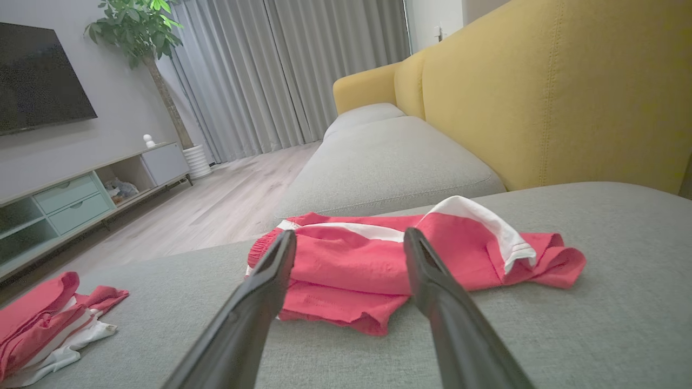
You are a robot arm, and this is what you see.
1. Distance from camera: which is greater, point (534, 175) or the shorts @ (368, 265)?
point (534, 175)
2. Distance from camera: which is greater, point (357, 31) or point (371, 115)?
point (357, 31)
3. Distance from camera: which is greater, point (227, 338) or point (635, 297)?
point (635, 297)
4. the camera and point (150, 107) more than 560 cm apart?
No.
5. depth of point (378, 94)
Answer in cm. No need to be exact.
255
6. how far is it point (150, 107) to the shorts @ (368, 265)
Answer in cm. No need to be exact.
368
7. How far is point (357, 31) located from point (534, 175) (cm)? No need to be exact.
329
